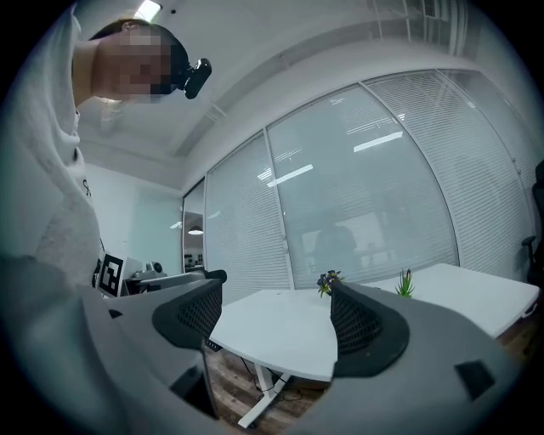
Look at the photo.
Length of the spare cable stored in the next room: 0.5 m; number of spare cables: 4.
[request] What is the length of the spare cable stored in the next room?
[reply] The spare cable is 0.5 m long.
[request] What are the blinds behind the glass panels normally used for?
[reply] They are normally used to control light and provide privacy.
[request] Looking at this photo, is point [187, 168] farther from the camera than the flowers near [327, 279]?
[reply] yes
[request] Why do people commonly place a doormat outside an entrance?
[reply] People use it to wipe dirt and moisture from their shoes before entering.
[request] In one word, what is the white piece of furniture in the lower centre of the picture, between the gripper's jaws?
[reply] Table
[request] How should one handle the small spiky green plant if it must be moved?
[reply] Gently, holding it by its base.
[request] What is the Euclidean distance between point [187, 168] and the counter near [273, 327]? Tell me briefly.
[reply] As the crow flies, point [187, 168] to the counter near [273, 327] is 297.1cm.
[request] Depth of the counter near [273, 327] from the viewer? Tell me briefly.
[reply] The counter near [273, 327] is at a depth of 37.3cm.
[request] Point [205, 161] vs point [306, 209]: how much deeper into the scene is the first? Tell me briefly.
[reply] The distance from the camera to point [205, 161] exceeds that to point [306, 209] by 96.8cm.
